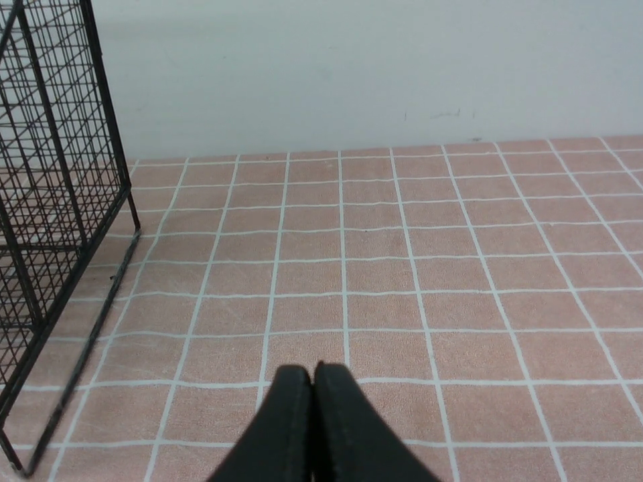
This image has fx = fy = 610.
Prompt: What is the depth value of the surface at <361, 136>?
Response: about 72.3 cm

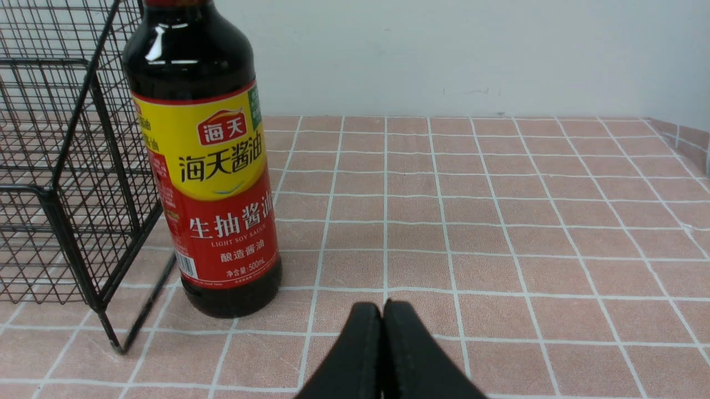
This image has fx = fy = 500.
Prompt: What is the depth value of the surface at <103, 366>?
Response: about 29.6 cm

